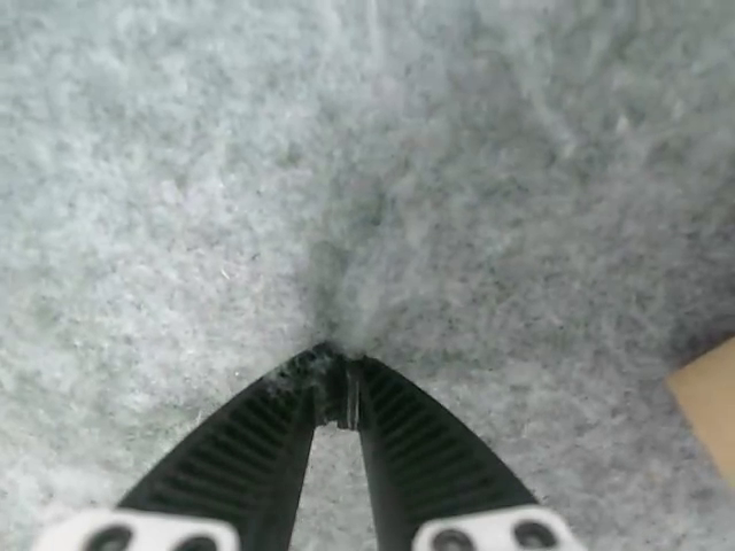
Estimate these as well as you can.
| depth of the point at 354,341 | 11.5cm. |
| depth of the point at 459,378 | 11.8cm. |
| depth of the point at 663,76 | 9.3cm. |
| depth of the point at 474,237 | 10.5cm. |
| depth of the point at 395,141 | 9.9cm. |
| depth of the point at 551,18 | 8.9cm. |
